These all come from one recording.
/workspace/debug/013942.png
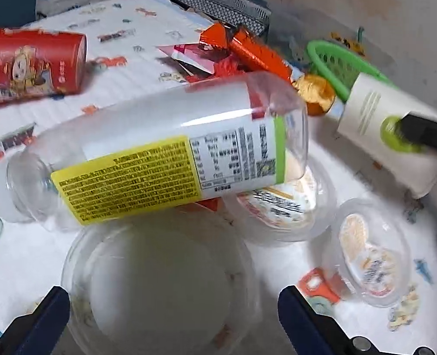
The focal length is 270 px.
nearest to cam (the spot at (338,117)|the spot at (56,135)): The spot at (56,135).
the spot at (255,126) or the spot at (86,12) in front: The spot at (255,126).
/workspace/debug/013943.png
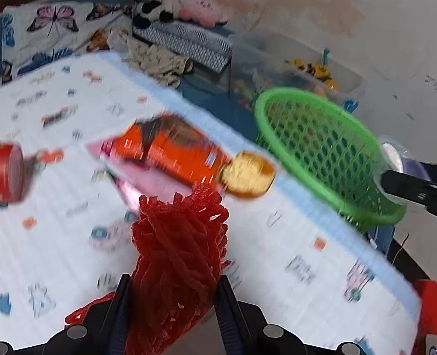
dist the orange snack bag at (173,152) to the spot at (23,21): 1048 millimetres.
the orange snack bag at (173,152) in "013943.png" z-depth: 201 millimetres.
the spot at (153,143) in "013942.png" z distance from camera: 100 millimetres.
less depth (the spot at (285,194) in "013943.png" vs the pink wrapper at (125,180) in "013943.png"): The pink wrapper at (125,180) in "013943.png".
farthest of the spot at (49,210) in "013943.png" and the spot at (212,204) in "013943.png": The spot at (49,210) in "013943.png".
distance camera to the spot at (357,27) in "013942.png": 815 millimetres.
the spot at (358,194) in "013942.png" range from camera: 204 millimetres.
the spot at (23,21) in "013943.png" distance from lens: 705 millimetres.
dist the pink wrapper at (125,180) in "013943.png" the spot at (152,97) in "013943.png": 168 millimetres.
